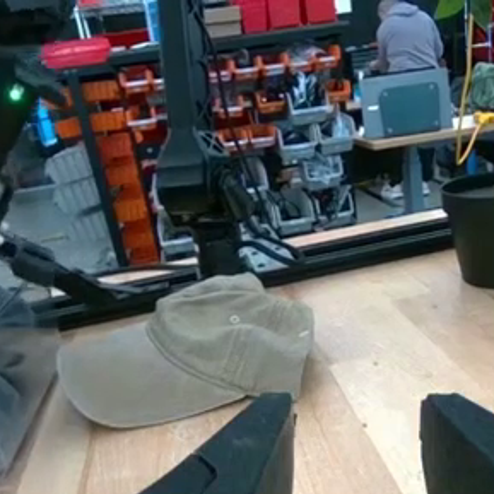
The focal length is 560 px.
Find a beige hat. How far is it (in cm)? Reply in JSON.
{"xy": [219, 349], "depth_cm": 42.8}
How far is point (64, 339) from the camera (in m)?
0.582
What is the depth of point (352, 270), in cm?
65.5
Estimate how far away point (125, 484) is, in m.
0.355
